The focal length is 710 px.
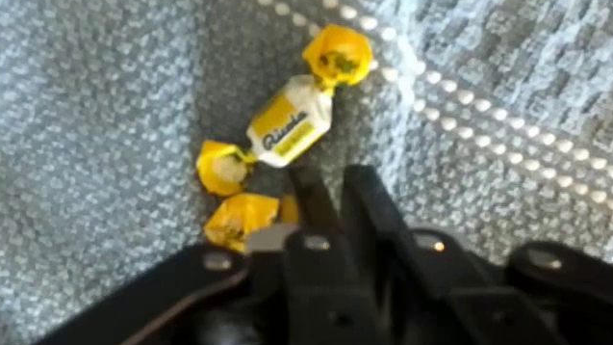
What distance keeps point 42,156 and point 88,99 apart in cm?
2.0

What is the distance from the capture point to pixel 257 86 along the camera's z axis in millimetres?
189

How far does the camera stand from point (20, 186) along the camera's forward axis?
0.599 feet

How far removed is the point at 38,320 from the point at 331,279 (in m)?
0.104

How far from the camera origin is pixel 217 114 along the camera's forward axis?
0.188 m

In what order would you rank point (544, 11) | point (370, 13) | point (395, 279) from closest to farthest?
point (395, 279) → point (370, 13) → point (544, 11)

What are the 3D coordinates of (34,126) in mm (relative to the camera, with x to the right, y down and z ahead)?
(-73, -12, 180)

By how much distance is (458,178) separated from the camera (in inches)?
8.14

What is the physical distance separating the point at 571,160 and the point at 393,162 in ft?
0.170

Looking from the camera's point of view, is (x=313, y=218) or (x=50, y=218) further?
(x=50, y=218)

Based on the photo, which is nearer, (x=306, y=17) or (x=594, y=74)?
(x=306, y=17)

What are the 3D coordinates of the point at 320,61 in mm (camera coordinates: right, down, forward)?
(3, -28, 181)

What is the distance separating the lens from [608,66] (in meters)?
0.207

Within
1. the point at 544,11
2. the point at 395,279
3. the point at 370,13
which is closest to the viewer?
the point at 395,279

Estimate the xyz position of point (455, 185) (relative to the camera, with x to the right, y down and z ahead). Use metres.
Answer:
(0.041, 0.004, 0.207)

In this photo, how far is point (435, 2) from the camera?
19.4 centimetres

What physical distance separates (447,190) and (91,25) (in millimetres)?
108

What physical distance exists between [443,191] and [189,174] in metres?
0.072

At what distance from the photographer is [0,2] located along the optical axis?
170mm

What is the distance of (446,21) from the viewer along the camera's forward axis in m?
0.196

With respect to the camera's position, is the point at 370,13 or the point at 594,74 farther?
the point at 594,74

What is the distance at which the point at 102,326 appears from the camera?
10.1cm

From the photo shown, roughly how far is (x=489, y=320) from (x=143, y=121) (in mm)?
107
